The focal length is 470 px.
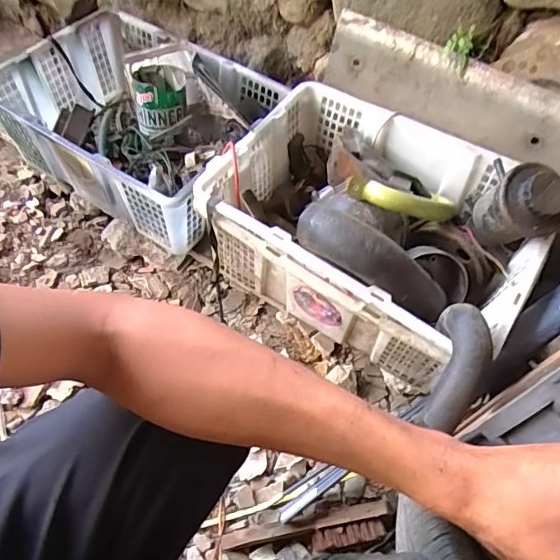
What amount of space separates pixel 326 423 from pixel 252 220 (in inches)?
17.61

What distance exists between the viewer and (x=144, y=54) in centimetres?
100.4

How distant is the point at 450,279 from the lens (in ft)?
2.476

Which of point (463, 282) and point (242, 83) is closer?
point (463, 282)

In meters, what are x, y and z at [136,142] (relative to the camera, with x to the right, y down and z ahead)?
(-0.289, -0.271, 0.975)

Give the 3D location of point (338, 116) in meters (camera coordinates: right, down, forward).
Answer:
(0.100, -0.283, 0.886)

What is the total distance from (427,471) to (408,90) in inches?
28.88

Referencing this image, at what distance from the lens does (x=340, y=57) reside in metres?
0.899

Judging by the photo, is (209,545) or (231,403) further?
(209,545)

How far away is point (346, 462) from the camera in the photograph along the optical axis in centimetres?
27.9

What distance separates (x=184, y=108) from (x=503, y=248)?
621 mm

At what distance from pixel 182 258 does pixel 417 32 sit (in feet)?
1.811

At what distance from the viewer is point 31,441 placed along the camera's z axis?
13.88 inches

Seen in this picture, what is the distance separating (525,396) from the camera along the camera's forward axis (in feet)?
1.166

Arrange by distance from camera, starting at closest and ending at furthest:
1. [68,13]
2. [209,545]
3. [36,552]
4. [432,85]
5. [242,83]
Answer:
[36,552]
[209,545]
[432,85]
[242,83]
[68,13]

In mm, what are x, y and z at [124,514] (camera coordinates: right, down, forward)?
(-122, 183, 345)

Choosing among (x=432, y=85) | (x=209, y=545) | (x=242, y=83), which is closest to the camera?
(x=209, y=545)

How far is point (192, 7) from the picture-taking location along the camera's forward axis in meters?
1.055

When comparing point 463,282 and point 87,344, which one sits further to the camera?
point 463,282

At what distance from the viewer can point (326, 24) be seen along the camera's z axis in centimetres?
92.5

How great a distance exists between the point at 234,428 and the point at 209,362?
0.045 meters

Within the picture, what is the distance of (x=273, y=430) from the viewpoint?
28.3 cm

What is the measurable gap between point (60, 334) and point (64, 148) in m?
0.603
